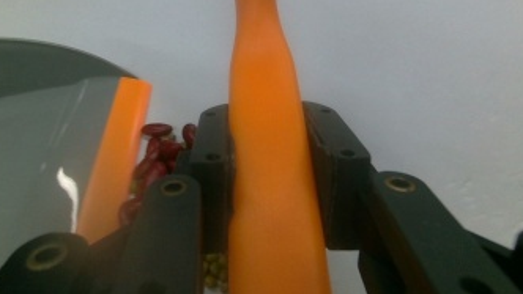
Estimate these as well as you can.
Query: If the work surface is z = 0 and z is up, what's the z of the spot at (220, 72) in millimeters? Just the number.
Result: 0
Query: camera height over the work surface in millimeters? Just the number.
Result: 145
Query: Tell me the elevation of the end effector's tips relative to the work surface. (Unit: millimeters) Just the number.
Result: 52
